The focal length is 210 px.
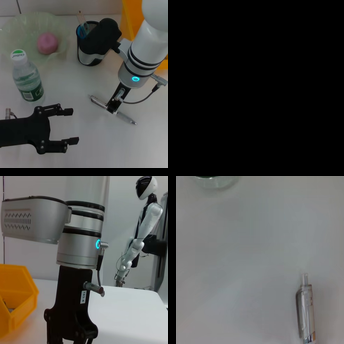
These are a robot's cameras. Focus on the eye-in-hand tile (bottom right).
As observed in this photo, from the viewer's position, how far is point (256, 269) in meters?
0.21

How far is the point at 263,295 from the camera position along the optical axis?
0.666 ft

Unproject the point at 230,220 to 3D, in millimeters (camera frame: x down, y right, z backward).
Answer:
(-40, -30, -216)

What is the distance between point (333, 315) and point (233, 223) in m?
0.13

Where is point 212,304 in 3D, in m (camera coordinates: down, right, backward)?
(0.042, -0.045, -0.203)

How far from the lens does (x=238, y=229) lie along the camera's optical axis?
214 mm

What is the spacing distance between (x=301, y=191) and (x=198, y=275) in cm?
13.3

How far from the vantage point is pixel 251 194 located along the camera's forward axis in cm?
21.9

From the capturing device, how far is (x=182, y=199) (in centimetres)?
22.1

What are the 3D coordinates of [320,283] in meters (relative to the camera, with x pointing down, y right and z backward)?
(0.023, 0.058, -0.203)

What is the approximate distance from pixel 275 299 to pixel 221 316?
5.3cm

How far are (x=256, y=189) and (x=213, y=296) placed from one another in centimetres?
11.6

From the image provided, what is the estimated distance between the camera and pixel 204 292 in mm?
205

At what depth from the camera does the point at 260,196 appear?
8.60 inches

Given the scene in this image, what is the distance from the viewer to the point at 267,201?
217mm

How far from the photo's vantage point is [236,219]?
0.707ft

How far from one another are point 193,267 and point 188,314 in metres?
0.04

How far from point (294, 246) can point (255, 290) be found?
0.06 metres
